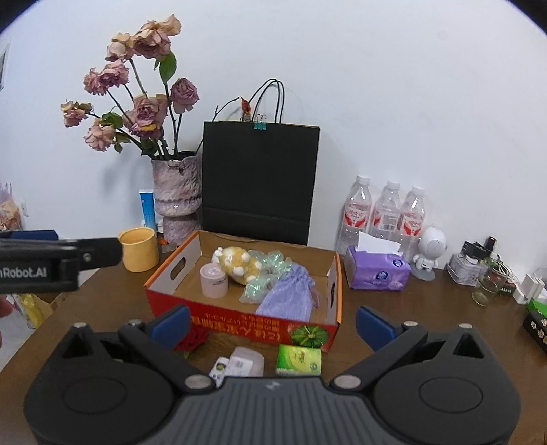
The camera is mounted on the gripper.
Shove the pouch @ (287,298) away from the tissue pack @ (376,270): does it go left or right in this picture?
Left.
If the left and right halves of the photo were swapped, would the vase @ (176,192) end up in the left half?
No.
